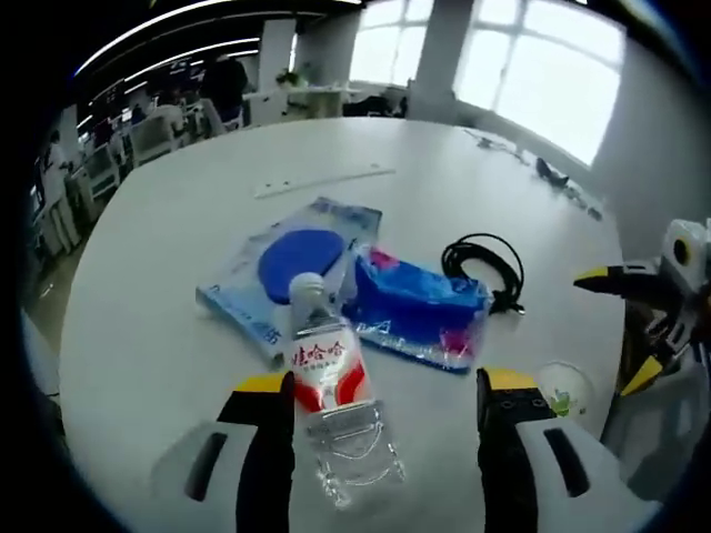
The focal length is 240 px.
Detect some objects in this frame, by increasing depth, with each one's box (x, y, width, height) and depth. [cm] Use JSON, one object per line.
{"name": "clear plastic water bottle", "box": [287, 273, 117, 234], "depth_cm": 10.6}
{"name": "light blue plastic package", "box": [196, 197, 186, 166], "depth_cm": 19.3}
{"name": "light blue plastic package", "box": [341, 245, 151, 128], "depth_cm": 20.7}
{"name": "blue round disc", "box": [258, 230, 86, 74], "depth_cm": 24.3}
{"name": "coiled black cable", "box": [441, 233, 84, 81], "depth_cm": 29.3}
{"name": "white plastic strip", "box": [254, 163, 141, 36], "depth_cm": 35.6}
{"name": "white chair", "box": [200, 99, 28, 38], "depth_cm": 120.3}
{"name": "white chair", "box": [223, 111, 20, 21], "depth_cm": 168.2}

